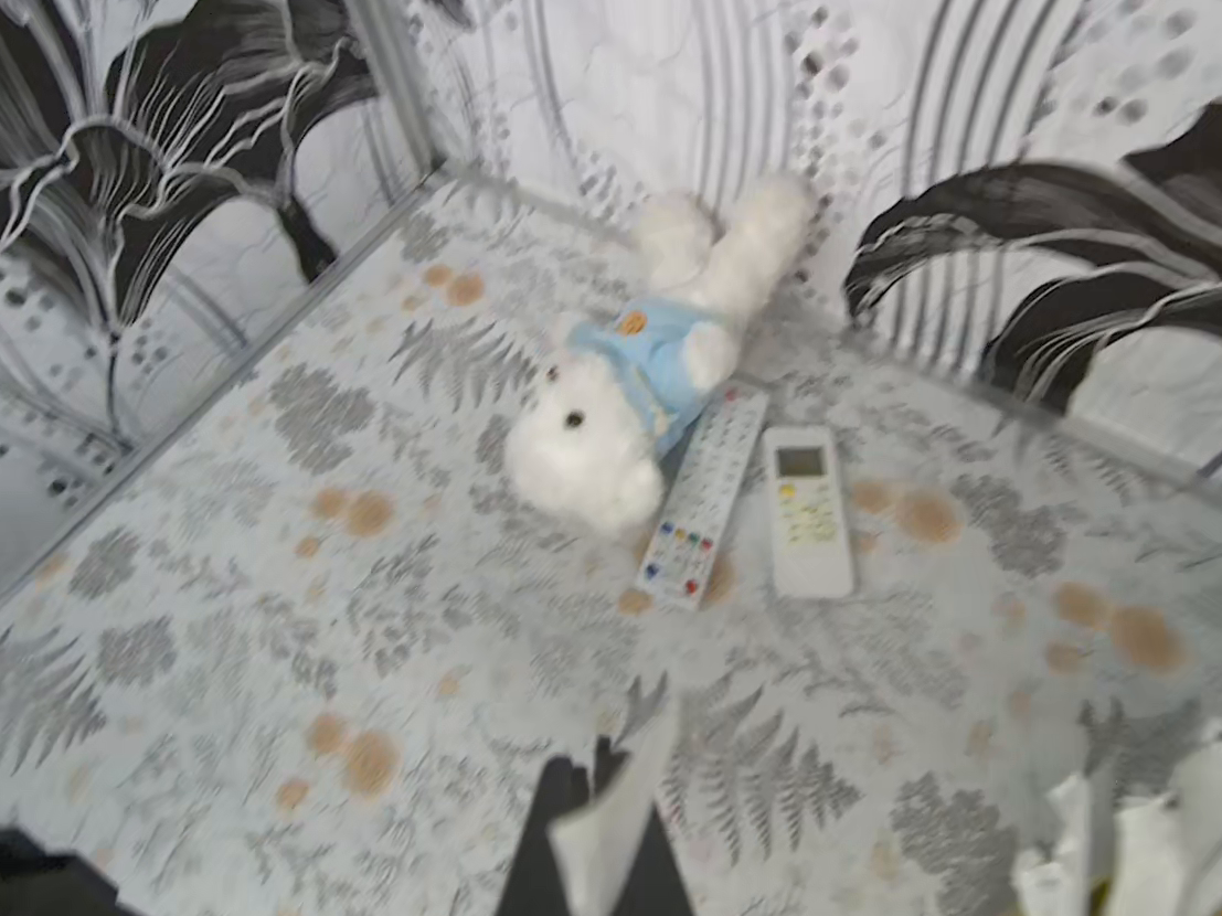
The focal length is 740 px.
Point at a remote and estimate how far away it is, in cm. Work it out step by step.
Position in the image: (810, 540)
Edge pixels: (801, 427), (815, 597)
Size in the image = √((815 - 801)² + (597 - 427)²) = 171 px
Real size ≈ 12.6 cm
Depth = focal length · real size / size in the image = 740 · 12.6 / 171 = 54.5 cm
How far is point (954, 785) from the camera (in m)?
0.456
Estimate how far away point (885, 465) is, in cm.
58.0
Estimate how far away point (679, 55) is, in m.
0.603
